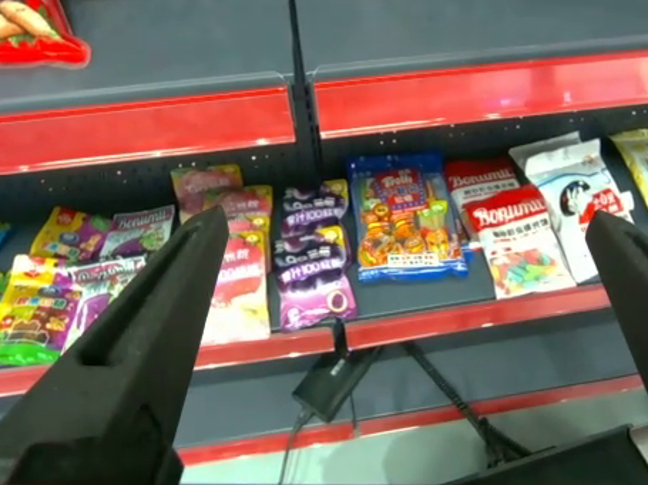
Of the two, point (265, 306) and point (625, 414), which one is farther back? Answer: Point (625, 414)
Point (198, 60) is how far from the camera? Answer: About 0.348m
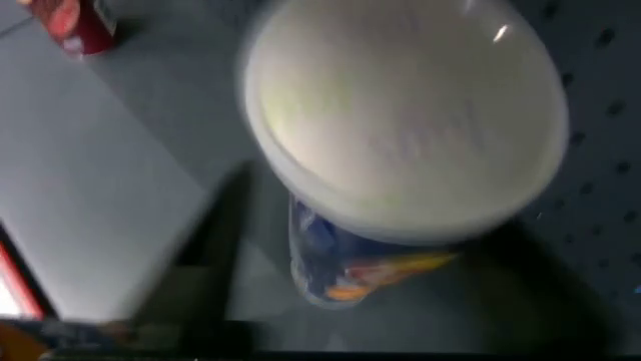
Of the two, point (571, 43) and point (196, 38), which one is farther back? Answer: Point (196, 38)
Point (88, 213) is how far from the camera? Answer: About 0.281m
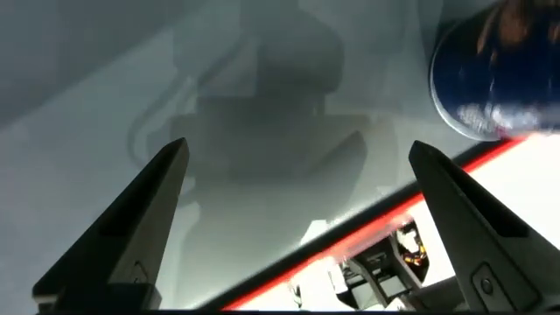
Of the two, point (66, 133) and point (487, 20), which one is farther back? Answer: Point (66, 133)
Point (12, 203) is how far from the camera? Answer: About 0.150m
